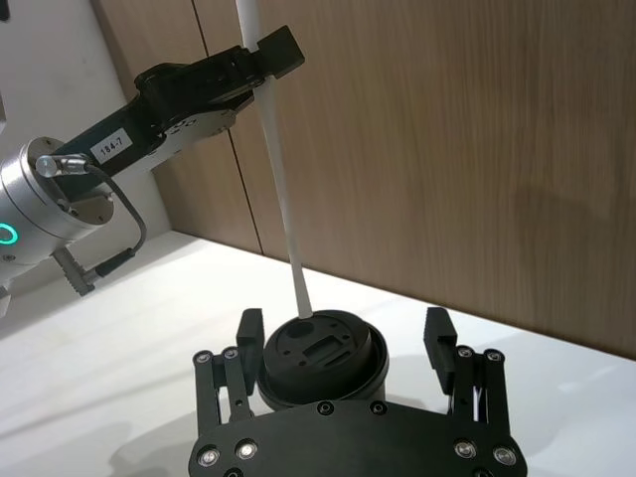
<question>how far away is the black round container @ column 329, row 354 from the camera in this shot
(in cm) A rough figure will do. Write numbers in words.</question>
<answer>twenty-four centimetres</answer>
